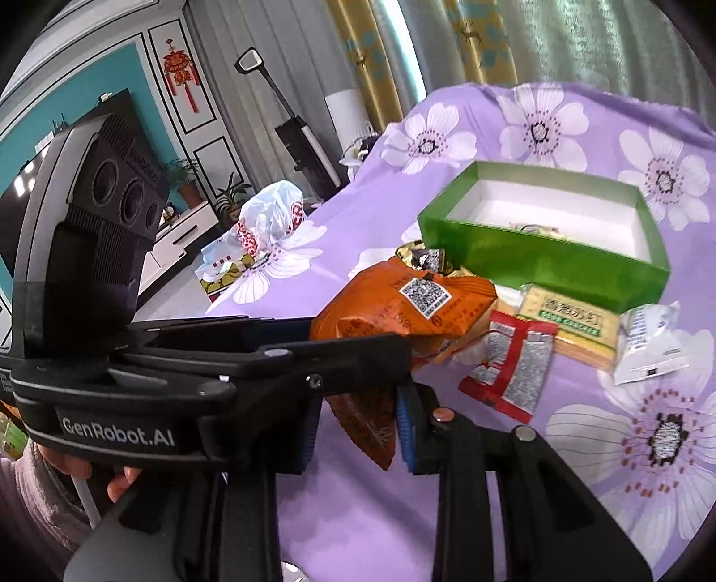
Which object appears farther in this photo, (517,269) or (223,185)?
(223,185)

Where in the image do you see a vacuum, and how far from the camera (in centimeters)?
(300,139), 121.2 centimeters

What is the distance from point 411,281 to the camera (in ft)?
0.35

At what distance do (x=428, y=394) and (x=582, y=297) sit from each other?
216 mm

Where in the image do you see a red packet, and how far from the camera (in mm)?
[510, 372], 170 mm

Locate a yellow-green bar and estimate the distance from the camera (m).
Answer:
(568, 327), 0.179 m

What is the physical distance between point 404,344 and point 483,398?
13.1 cm

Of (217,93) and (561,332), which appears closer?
(561,332)

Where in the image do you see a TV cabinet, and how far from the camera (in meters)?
(179, 237), 1.685 meters

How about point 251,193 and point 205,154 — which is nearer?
point 205,154

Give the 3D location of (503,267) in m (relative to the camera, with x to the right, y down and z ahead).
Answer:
(0.142, -0.024, 0.245)

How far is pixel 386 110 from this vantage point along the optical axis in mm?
1049

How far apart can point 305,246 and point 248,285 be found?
0.11 metres

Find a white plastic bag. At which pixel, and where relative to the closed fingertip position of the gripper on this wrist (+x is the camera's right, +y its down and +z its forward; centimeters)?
(264, 224), offset (-28.9, -24.2, 65.3)

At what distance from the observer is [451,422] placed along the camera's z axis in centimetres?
7.1

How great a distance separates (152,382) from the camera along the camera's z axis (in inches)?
1.68

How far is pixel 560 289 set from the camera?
211mm

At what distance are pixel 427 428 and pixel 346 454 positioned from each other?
134mm

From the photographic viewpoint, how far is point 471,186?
36.7 centimetres

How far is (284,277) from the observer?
387 mm

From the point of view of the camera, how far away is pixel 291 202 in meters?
0.81

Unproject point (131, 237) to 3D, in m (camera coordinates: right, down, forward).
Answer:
(-0.103, -0.024, 0.090)

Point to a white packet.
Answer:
(649, 345)
